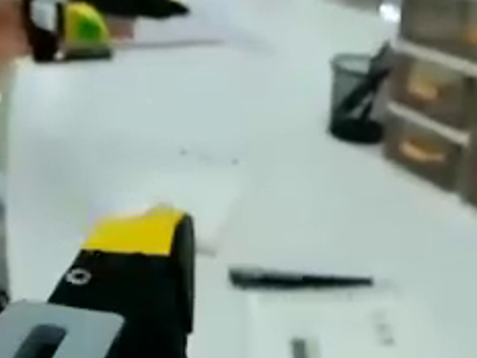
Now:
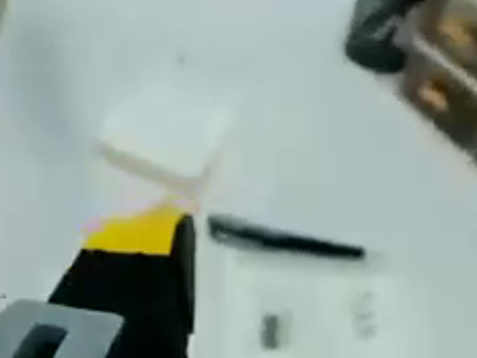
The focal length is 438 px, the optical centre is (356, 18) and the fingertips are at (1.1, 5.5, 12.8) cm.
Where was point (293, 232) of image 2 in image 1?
[307, 272]
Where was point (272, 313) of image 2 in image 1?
[298, 337]
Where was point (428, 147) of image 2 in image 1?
[417, 195]
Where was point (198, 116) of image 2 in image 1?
[206, 195]
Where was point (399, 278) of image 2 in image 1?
[410, 297]
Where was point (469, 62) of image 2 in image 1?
[438, 113]
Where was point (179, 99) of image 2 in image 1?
[188, 182]
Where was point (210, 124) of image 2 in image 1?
[218, 201]
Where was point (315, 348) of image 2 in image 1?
out of view
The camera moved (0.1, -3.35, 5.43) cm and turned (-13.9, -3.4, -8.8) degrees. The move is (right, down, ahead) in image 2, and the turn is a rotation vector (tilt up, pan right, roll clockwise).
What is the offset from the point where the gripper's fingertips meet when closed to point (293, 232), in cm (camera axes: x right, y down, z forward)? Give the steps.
Same point in image 1: (307, 272)
Lens distortion: too large to triangulate
Estimated depth ≈ 26.5 cm
Right of the camera ≈ -4.2 cm
Down from the camera ≈ 14.3 cm
Offset = (right, down, depth) − fingertips = (-4.2, 14.3, 26.5) − (1.1, 5.5, 12.8) = (-5.3, 8.8, 13.7) cm
Between the fingers? no
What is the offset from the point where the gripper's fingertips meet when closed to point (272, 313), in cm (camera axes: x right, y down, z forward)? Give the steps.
Same point in image 1: (298, 337)
Lens distortion: large, but it mostly cancels out here
With the camera's turn undone = (298, 337) rotated by (13.9, 3.4, 8.8) degrees = (296, 186)
Parallax in y = 186 − 313 = -127 px
Pixels from centre = 186 − 18 = 168 px
Depth = (focal length × move down − pixels from centre × move ahead) / parallax = (438 × (-3.35) − 168 × 5.43) / (-127) = (-1467.3 − 912.24) / (-127) = -2379.54 / (-127) = 18.7 cm
Right of the camera ≈ -4.4 cm
Down from the camera ≈ 15.4 cm
Offset = (right, down, depth) − fingertips = (-4.4, 15.4, 18.7) − (1.1, 5.5, 12.8) = (-5.5, 9.9, 5.9) cm
Between the fingers? no
